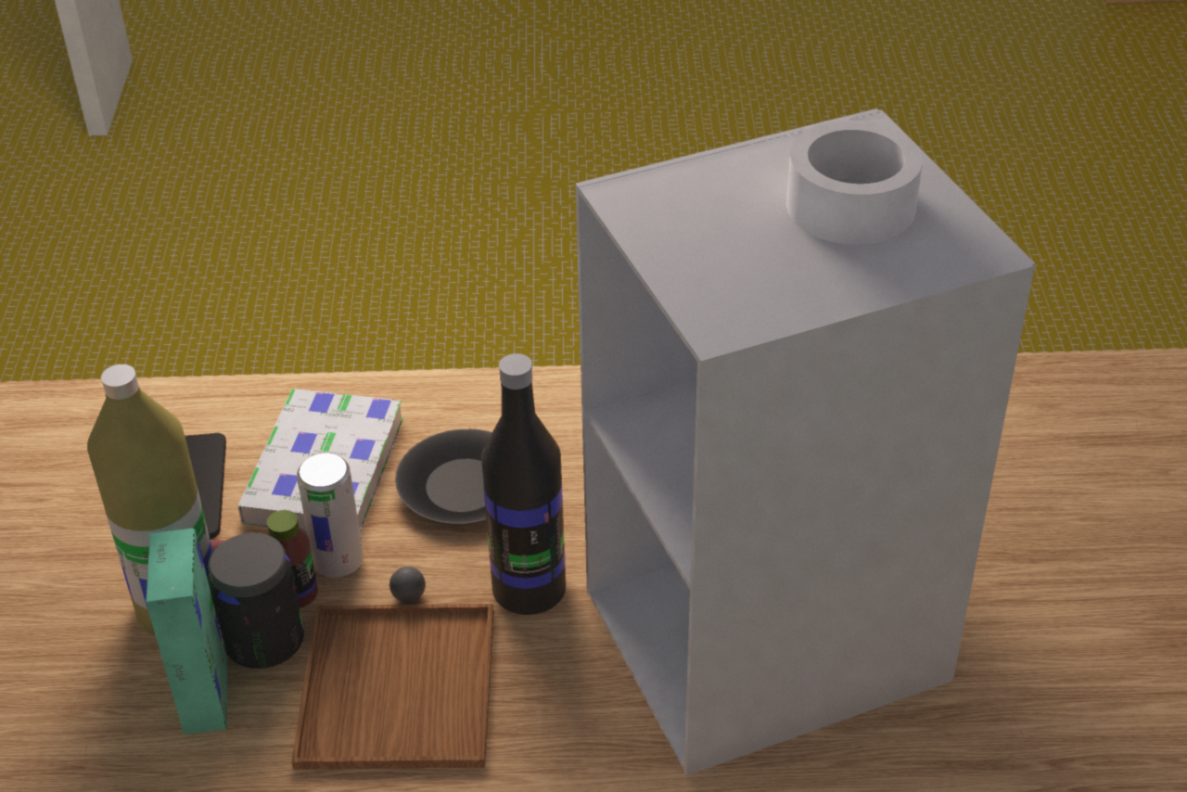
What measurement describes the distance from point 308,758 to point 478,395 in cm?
53.1

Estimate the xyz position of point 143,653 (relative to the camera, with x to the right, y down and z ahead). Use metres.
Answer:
(-0.446, 0.255, 1.693)

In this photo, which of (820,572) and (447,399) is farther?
(447,399)

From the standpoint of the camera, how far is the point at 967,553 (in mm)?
1525

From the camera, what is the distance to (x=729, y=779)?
157.1 centimetres

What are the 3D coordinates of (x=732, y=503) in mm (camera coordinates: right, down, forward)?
(110, 85, 1353)

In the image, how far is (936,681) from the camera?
5.381 ft

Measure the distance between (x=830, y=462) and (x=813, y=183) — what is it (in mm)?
224

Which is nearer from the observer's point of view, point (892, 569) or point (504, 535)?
point (892, 569)

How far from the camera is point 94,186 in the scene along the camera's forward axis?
359.4 centimetres

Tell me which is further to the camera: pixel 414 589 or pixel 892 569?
pixel 414 589

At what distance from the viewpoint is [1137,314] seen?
127.00 inches

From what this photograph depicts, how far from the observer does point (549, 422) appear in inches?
76.17

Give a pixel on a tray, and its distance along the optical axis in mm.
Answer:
(396,687), 1652 mm

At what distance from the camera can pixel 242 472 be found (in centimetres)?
188.2

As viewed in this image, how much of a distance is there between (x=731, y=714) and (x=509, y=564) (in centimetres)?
27.6

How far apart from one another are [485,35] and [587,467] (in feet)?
8.515

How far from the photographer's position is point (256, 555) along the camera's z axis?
5.334 ft
